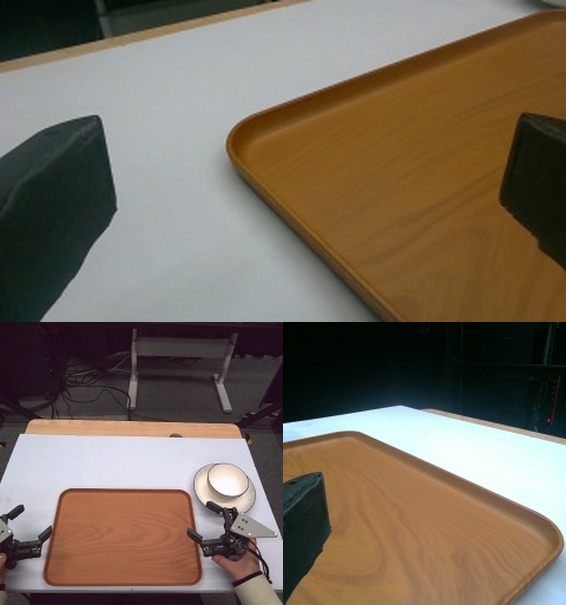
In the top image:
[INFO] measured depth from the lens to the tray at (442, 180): 7.8 inches
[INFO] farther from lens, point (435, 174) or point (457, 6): point (457, 6)
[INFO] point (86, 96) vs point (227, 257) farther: point (86, 96)
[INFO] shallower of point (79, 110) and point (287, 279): point (287, 279)
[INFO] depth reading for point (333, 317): 5.6 inches
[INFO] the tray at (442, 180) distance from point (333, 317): 3.7 inches
